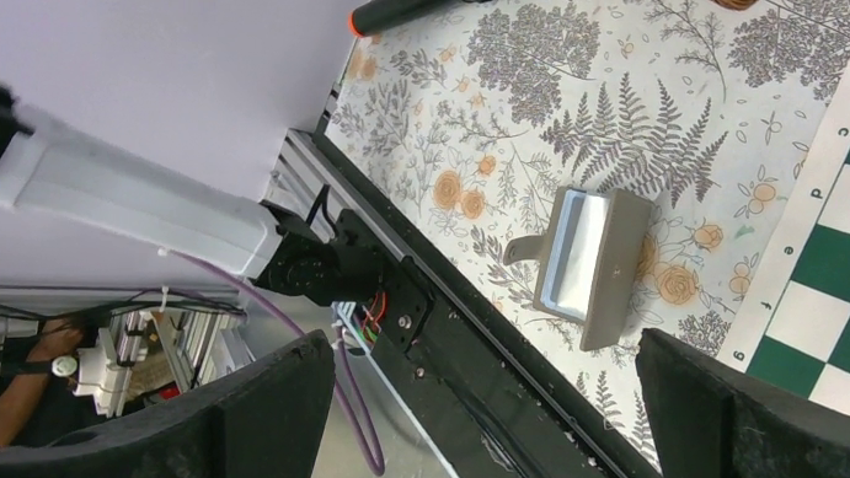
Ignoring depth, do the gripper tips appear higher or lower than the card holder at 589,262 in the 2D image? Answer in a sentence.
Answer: The gripper tips are lower in the 2D image.
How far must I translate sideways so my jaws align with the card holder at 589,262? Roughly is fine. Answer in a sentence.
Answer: Laterally, the card holder at 589,262 lies away from the gripper tips by 7 cm right.
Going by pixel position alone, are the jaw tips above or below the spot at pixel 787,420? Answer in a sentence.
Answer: In the image, the jaw tips are above the spot at pixel 787,420.
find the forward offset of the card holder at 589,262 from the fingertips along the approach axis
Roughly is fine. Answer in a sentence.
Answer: Looking down the gripper's axis, the fingertips are behind the card holder at 589,262 by 17 cm.
